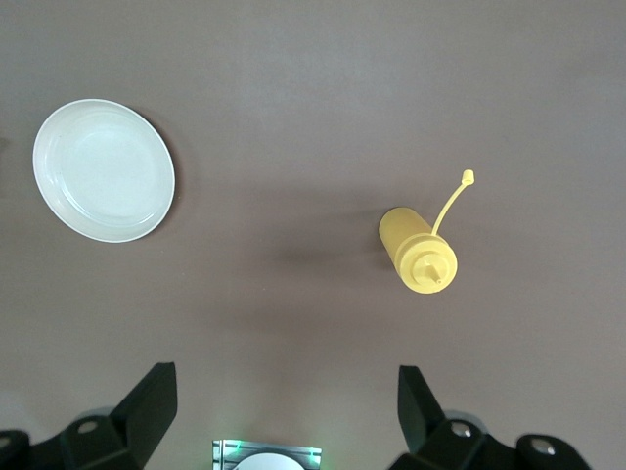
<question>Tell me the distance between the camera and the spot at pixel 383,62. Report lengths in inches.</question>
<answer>19.5</answer>
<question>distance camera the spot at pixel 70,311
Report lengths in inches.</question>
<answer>24.1</answer>
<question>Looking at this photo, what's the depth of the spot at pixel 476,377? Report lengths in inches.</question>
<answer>24.7</answer>
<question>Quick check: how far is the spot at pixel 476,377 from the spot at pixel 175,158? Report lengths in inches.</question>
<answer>23.2</answer>
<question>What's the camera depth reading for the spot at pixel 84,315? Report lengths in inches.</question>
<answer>24.2</answer>
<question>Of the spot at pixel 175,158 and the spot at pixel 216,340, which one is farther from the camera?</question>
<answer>spot at pixel 216,340</answer>
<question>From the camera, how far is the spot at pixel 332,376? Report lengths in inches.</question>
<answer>25.0</answer>
